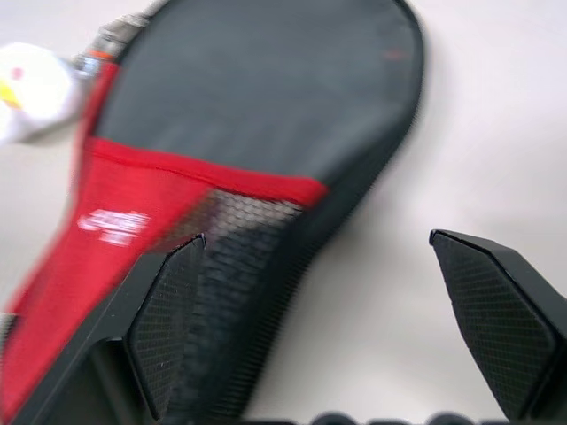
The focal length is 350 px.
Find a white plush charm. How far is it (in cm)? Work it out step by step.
Location: (40, 84)
Opposite edges: (41, 48), (41, 130)
Span in the image = 130 - 48 = 82 px
Physical span ~ 4.7 cm
Distance = focal length * physical span / span in the image = 350 * 4.7 / 82 = 20.1 cm
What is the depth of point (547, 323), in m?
0.061
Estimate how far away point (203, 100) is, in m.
0.192
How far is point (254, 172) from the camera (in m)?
0.168
